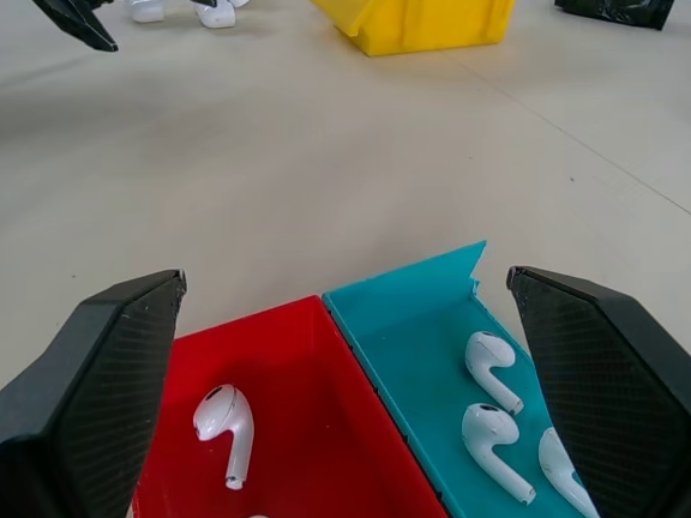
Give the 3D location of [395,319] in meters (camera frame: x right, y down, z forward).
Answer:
(0.022, 0.027, 0.210)

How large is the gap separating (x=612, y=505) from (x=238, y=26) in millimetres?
503

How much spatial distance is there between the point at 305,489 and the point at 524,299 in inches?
4.04

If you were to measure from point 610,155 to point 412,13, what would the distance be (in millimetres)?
205

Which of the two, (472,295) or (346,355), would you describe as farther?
(472,295)

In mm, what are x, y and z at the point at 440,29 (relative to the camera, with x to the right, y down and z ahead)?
(88, -212, 435)

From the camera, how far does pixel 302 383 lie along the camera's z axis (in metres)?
0.19

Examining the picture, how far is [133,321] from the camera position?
0.246 ft

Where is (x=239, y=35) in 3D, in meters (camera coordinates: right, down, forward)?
(-0.103, -0.218, 0.452)

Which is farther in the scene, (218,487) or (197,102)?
(197,102)

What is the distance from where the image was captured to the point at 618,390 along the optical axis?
0.228ft

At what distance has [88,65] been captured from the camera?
0.39 metres

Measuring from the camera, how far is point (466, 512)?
0.16 meters

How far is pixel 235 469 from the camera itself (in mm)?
157

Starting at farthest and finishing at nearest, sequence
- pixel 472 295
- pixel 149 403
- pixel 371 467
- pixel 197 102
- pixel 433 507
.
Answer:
pixel 197 102 → pixel 472 295 → pixel 371 467 → pixel 433 507 → pixel 149 403

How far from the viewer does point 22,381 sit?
0.193 ft

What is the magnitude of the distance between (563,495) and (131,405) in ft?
0.49

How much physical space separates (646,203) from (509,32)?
0.968ft

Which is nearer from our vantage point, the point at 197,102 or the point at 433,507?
the point at 433,507

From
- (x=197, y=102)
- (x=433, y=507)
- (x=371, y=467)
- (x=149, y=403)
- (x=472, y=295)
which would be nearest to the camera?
(x=149, y=403)

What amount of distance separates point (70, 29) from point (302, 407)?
307 mm

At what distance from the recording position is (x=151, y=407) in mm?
81

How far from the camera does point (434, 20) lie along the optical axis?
42.6 centimetres
